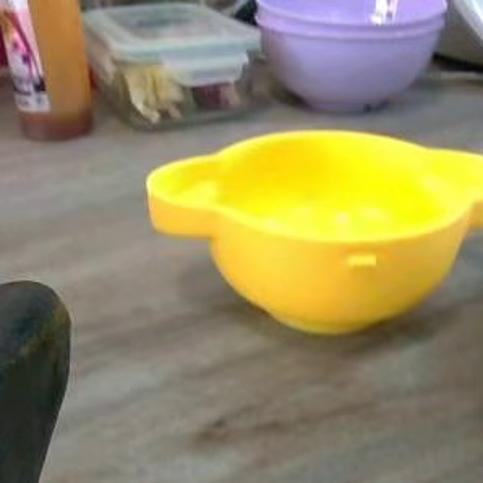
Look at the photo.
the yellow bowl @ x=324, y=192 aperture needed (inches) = 4.3
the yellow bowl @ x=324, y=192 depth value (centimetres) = 30.0
